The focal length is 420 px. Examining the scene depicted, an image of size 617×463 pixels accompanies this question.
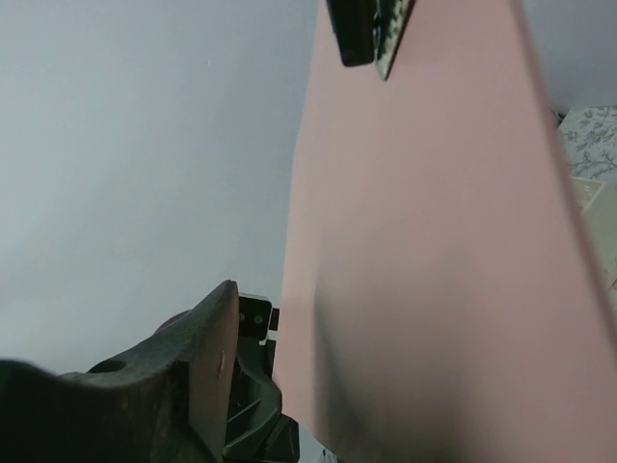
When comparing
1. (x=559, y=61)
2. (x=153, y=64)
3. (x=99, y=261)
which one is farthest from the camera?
(x=99, y=261)

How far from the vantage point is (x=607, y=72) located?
0.580 metres

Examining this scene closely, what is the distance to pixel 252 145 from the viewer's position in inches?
29.49

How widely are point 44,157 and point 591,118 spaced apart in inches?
36.28

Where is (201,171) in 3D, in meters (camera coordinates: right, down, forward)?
(-0.195, -0.109, 0.748)

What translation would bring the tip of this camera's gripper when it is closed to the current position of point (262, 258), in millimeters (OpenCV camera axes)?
(-79, 33, 650)

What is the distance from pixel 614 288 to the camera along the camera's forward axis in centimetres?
51.0

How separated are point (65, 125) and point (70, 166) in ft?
0.231

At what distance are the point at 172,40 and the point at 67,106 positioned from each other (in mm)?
216

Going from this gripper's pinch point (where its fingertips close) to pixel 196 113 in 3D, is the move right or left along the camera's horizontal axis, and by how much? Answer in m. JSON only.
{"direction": "left", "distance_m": 0.189}

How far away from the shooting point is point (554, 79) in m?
0.670

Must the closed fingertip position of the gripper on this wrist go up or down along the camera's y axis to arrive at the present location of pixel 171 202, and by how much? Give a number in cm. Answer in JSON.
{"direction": "up", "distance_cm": 7.4}

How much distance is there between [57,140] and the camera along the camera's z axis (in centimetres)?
70.6

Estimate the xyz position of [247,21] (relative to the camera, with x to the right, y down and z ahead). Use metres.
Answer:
(-0.105, -0.357, 0.705)

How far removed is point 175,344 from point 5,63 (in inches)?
32.39

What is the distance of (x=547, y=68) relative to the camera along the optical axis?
2.121 feet

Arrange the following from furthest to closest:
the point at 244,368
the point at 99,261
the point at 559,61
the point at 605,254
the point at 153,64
the point at 99,261 > the point at 153,64 > the point at 559,61 > the point at 605,254 > the point at 244,368

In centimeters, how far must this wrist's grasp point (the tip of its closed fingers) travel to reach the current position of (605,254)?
50.3

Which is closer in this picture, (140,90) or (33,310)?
(140,90)

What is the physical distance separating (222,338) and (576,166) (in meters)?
0.721

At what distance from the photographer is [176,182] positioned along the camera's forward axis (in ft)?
2.451

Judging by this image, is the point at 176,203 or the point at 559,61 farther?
the point at 176,203

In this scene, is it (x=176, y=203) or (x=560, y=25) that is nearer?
(x=560, y=25)

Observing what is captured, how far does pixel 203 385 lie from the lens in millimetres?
86

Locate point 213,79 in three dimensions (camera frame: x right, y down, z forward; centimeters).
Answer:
(-16.6, -26.4, 71.7)

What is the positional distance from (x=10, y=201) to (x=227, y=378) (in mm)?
801

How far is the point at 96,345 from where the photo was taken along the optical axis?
0.797m
